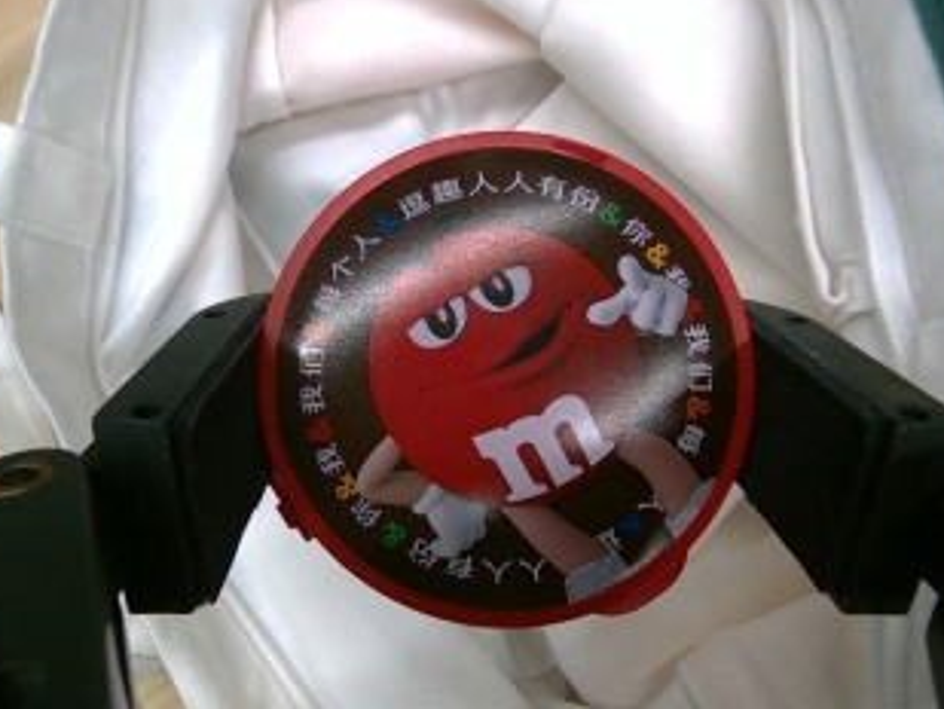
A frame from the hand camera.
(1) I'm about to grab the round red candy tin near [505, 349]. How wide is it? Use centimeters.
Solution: 6.5 centimeters
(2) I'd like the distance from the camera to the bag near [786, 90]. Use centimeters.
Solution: 17.2 centimeters
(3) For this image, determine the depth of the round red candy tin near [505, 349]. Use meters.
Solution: 0.087 meters
